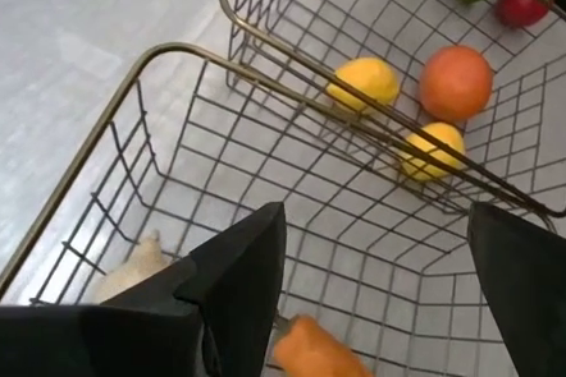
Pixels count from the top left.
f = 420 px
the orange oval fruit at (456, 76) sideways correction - 10.1 cm to the right
